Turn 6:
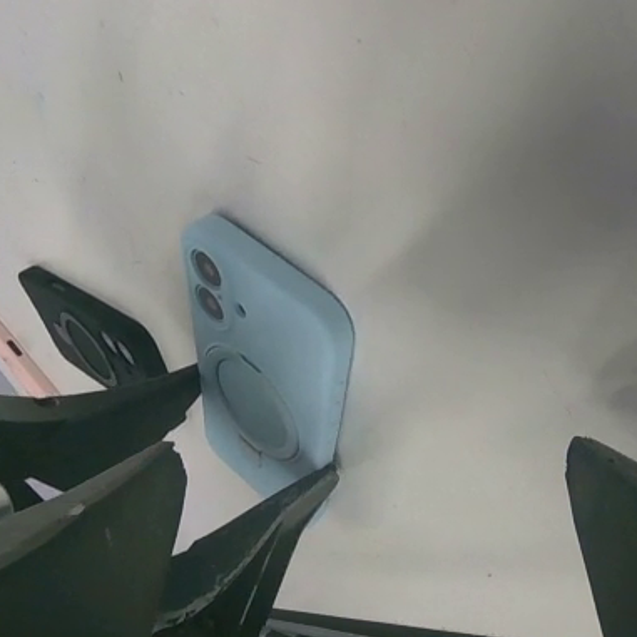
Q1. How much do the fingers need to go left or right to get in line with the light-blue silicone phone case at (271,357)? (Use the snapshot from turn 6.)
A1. left 4 centimeters

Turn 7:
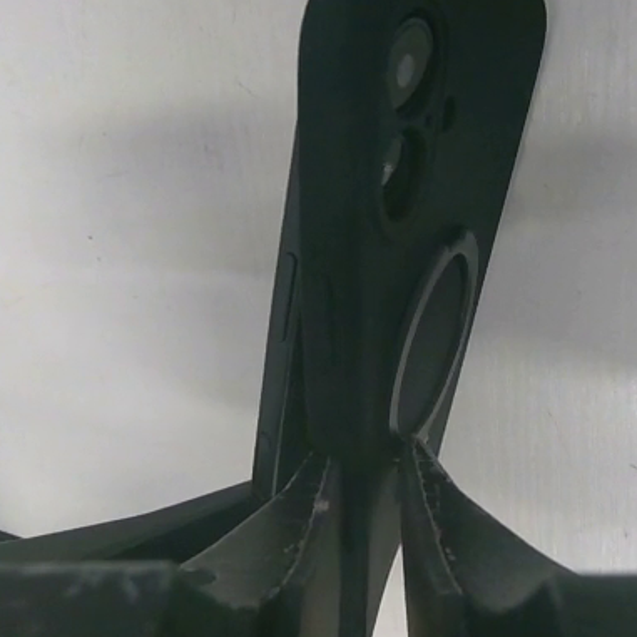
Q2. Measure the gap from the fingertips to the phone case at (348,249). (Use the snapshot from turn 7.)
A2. approximately 5 centimeters

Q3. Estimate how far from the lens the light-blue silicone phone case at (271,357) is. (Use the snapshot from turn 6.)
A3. approximately 24 centimeters

